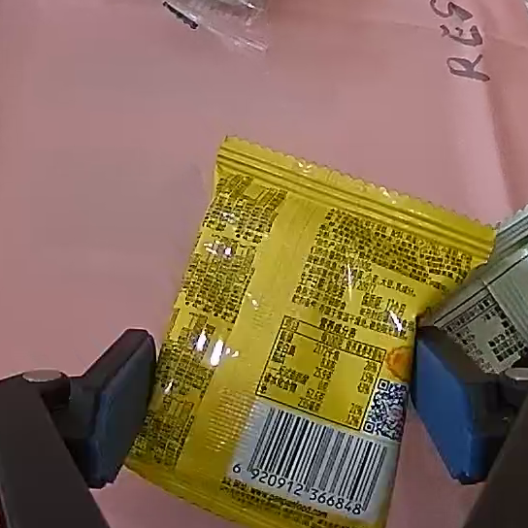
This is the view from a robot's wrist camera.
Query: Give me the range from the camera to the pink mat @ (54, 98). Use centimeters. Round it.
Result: 22cm
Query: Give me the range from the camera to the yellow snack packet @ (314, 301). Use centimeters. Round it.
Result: 15cm
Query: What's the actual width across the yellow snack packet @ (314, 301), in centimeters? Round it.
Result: 5cm
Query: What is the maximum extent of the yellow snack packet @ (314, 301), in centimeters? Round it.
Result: 8cm
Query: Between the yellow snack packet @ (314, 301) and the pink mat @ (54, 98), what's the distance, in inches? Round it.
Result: 5in
